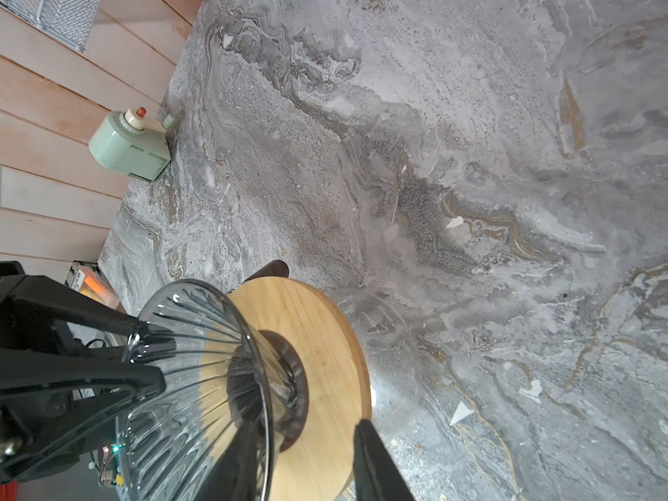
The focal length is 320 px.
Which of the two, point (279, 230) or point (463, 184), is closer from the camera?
point (463, 184)

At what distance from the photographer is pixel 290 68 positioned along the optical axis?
37.0 centimetres

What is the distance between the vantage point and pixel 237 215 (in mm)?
381

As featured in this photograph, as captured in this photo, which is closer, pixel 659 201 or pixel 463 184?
pixel 659 201

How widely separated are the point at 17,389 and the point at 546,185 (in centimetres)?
31.5

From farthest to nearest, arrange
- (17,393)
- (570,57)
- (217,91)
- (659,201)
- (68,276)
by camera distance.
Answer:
1. (68,276)
2. (217,91)
3. (570,57)
4. (659,201)
5. (17,393)

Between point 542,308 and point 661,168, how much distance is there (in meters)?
0.100

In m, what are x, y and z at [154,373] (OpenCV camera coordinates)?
(-0.089, 0.057, 0.151)

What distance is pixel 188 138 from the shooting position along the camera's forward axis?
0.449 m

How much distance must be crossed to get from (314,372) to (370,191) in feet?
0.592

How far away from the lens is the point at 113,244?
51.4cm

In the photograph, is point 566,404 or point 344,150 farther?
point 344,150

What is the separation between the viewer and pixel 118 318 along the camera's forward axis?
6.41 inches

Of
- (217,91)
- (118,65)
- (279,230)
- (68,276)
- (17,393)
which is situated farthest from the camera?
(68,276)

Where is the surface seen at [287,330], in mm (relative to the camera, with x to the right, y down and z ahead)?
(-26, 41, 176)

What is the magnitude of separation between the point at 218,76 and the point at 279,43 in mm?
104

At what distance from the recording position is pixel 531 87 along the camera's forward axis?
25.2cm

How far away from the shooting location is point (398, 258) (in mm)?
281

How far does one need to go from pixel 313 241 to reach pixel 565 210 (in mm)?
199

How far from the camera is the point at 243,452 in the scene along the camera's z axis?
75 mm

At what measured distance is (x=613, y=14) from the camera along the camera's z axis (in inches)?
9.24

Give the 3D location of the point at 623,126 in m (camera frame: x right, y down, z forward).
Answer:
(0.182, -0.073, 0.224)

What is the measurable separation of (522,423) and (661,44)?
0.238 meters
